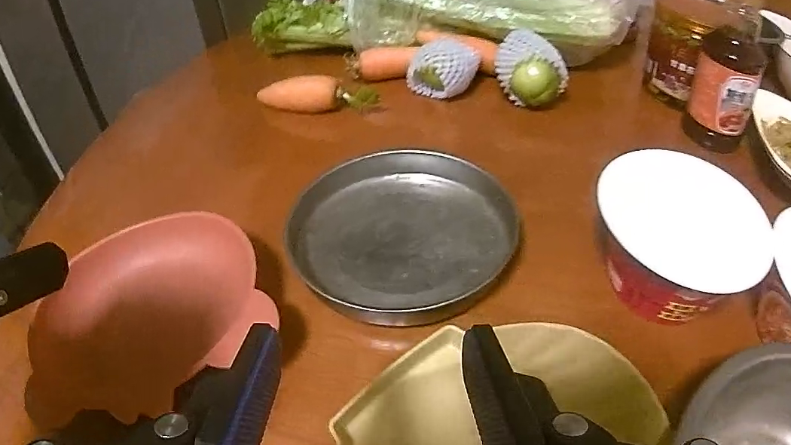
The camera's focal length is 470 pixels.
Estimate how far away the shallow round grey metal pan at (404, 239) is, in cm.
28.7
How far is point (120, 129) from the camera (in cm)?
45.0
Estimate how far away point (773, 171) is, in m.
0.294
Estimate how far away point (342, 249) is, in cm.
28.6
